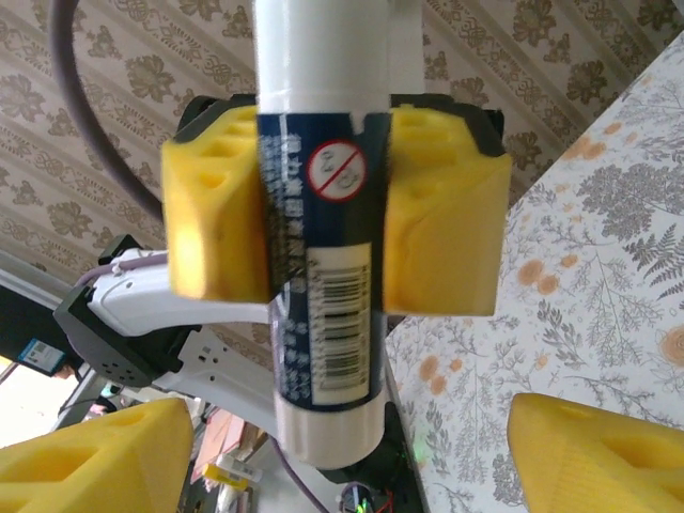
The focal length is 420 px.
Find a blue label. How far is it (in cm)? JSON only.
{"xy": [324, 171], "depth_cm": 6.8}
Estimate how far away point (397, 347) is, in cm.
72.6
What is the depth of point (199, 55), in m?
0.614
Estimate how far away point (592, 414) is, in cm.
7.8
